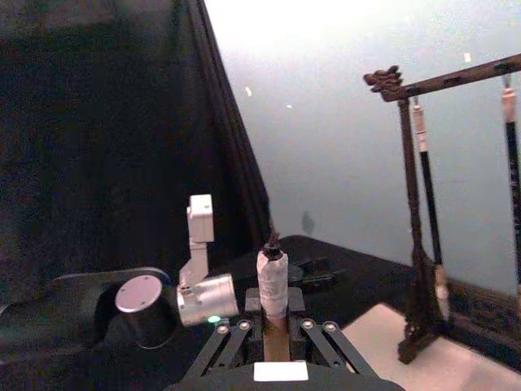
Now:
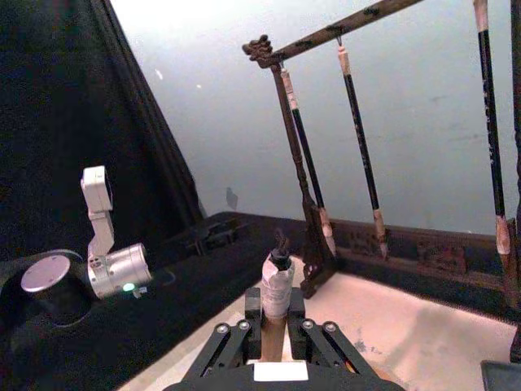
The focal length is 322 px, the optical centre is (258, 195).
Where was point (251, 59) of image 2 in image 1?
[373, 90]
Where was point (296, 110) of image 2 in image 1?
[426, 152]
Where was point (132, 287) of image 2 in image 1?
[217, 319]
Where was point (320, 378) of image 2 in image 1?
on the gripper
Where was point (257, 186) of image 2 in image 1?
[340, 215]
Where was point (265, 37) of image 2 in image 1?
[396, 67]
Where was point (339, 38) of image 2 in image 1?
[505, 78]
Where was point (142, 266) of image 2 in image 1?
[231, 300]
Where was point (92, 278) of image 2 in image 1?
[180, 305]
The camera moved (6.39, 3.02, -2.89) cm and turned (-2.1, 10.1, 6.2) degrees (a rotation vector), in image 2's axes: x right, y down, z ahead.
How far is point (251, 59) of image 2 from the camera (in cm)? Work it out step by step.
Same point in image 1: (373, 90)
Lens distortion: small
With the camera's turn undone = (373, 90) rotated by (2.1, -10.1, -6.2) degrees = (301, 73)
Shift in x = 301 − 251 = 50 px
Pixels from centre = 301 − 258 = 43 px
Depth = (focal length × move right − pixels from centre × move ahead) ÷ shift = (322 × 6.39 − 43 × (-2.89)) ÷ 50 = (2057.58 − (-124.27)) ÷ 50 = 2181.85 ÷ 50 = 43.6 cm
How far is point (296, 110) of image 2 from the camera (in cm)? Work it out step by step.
Same point in image 1: (426, 152)
Lens distortion: small
With the camera's turn undone = (426, 152) rotated by (2.1, -10.1, -6.2) degrees = (354, 129)
Shift in x = 354 − 296 = 58 px
Pixels from centre = 354 − 258 = 96 px
Depth = (focal length × move right − pixels from centre × move ahead) ÷ shift = (322 × 6.39 − 96 × (-2.89)) ÷ 58 = (2057.58 − (-277.44)) ÷ 58 = 2335.02 ÷ 58 = 40.3 cm
